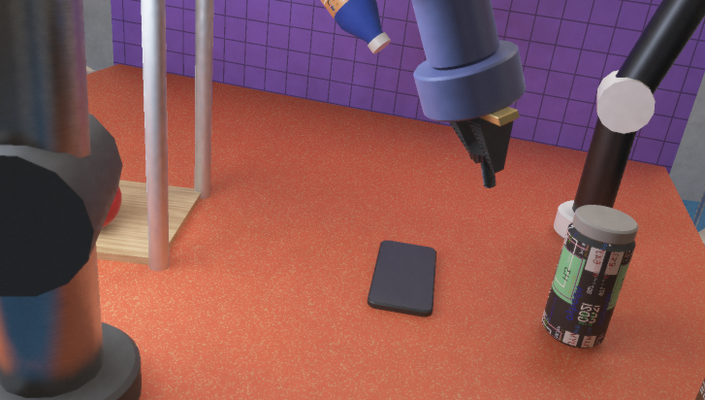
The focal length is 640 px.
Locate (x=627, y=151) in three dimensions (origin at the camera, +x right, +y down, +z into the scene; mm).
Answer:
(353, -62, 821)

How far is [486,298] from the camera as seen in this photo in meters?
0.718

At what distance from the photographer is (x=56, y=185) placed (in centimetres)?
38.4

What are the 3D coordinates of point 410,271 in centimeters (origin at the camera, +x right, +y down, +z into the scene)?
(6.7, 8.2, 73.8)

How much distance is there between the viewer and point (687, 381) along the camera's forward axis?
0.621 m

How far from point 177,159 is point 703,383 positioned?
75.5 centimetres

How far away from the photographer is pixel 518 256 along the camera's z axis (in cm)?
81.6

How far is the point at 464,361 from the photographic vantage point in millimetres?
612

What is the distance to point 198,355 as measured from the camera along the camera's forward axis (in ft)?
1.901

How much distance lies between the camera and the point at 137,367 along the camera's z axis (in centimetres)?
51.0

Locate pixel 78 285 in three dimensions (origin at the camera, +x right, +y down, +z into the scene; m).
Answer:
(-0.190, 0.059, 0.449)

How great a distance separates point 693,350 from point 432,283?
0.281m

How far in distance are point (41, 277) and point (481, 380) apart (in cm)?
38.2

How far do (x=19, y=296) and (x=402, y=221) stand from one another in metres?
0.537

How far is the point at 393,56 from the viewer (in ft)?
4.129

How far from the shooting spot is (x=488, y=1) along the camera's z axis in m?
0.419
